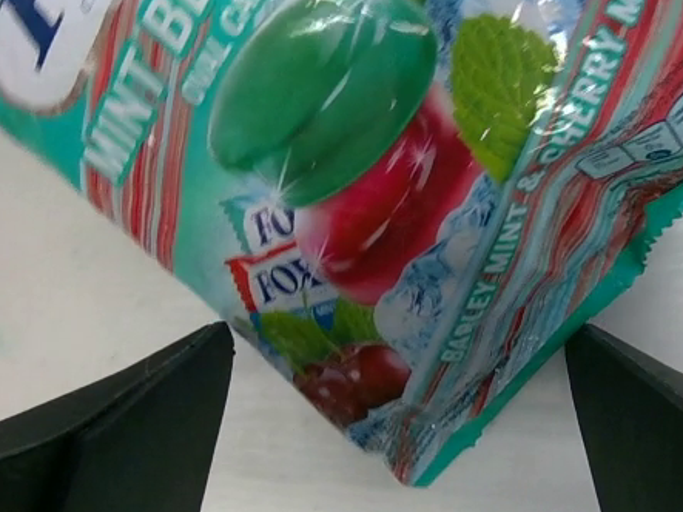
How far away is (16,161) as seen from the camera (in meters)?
0.179

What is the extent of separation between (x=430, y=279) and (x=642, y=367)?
42 millimetres

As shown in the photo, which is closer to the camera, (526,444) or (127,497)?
(127,497)

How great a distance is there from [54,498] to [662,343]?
128mm

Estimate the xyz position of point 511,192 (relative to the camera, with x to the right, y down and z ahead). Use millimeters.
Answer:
(29, -11, 100)

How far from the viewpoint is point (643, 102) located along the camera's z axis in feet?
0.301

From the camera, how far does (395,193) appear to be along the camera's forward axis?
105mm

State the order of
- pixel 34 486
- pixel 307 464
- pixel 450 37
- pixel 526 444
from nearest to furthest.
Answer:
1. pixel 34 486
2. pixel 450 37
3. pixel 526 444
4. pixel 307 464

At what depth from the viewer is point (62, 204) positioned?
0.179 meters

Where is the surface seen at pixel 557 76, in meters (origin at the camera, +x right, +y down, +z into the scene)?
(0.034, -0.028, 0.092)

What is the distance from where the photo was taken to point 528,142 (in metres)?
0.096

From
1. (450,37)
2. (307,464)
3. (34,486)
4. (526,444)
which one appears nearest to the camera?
(34,486)

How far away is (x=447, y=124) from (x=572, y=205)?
0.026 m

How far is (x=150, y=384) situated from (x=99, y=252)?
8.6 cm

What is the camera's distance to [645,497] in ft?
0.318

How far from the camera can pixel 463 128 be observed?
0.323ft

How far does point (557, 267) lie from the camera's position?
11.0cm

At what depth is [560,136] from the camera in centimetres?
9.5

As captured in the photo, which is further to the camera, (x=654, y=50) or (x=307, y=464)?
(x=307, y=464)

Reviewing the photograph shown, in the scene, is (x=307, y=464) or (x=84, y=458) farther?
(x=307, y=464)

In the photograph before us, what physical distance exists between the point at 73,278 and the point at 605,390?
150 millimetres

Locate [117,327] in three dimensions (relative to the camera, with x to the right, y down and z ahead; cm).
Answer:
(-6.6, 2.1, 18.8)

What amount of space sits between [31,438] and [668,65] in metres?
0.106
